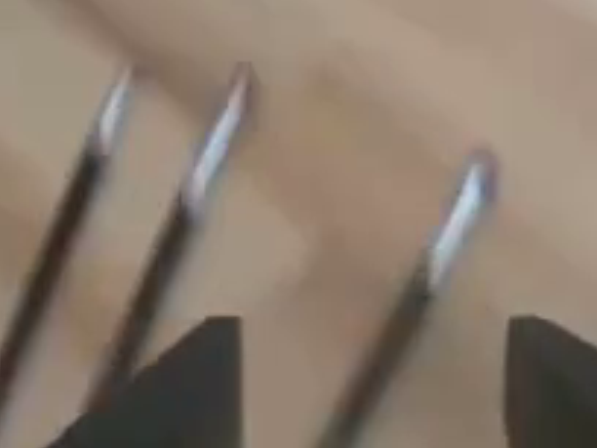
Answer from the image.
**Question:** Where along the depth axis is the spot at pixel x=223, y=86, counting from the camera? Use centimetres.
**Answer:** I'd estimate 27.8 centimetres.

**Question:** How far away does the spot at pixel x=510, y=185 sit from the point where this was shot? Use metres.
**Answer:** Its depth is about 0.235 metres.

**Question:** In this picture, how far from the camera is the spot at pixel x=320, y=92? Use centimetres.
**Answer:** Depth: 26.8 centimetres.

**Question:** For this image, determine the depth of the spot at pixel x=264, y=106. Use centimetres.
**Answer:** 26.9 centimetres.

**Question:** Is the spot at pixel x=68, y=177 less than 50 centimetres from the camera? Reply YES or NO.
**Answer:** YES

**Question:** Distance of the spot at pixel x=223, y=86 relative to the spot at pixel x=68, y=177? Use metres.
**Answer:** Straight line: 0.052 metres.

